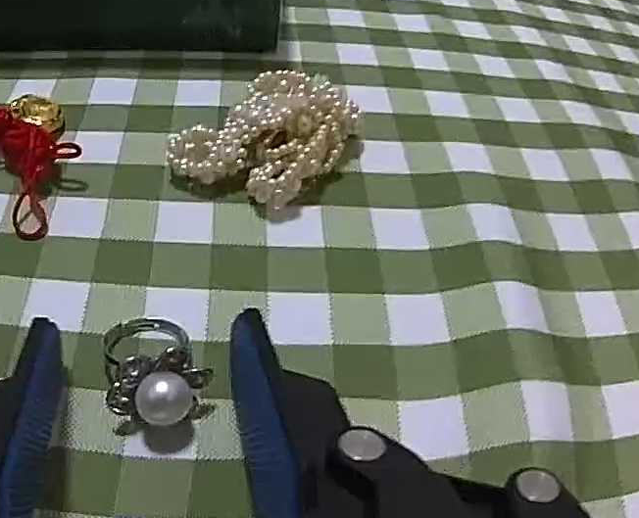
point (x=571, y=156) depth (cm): 19.5
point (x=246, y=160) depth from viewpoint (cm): 16.3
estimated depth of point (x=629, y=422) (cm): 13.2
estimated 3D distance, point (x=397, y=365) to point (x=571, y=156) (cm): 10.9
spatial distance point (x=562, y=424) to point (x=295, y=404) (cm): 7.3
